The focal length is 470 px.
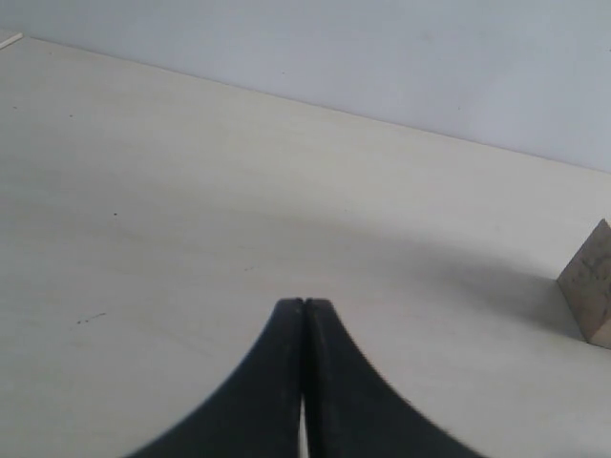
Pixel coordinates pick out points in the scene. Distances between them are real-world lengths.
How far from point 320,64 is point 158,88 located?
0.219m

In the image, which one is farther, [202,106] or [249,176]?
[202,106]

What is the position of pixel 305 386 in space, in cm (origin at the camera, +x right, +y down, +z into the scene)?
(0.0, 3.8, 10.0)

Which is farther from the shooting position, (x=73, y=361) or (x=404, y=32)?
(x=404, y=32)

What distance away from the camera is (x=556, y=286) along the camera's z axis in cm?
46.0

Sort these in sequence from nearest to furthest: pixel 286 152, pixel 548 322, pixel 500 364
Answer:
1. pixel 500 364
2. pixel 548 322
3. pixel 286 152

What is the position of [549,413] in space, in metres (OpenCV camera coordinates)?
(0.175, 0.146, 0.338)

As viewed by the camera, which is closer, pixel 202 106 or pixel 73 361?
pixel 73 361

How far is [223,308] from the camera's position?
1.143 feet

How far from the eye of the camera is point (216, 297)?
0.355m

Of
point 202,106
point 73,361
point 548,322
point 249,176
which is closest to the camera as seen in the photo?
point 73,361

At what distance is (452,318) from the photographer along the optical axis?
393mm

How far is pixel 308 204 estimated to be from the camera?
0.481 meters

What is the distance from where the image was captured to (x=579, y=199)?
0.628 meters

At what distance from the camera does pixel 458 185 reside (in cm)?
58.5

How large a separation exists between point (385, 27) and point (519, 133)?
0.257m

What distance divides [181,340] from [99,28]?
19.83 inches

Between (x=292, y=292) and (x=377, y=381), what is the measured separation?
11.77 inches

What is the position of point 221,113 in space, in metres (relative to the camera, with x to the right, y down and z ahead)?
(-0.106, -0.122, 0.603)

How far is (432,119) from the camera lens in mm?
689

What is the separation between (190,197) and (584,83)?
0.546m

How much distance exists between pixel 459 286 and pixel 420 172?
0.200m

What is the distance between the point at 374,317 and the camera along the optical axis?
1.228ft
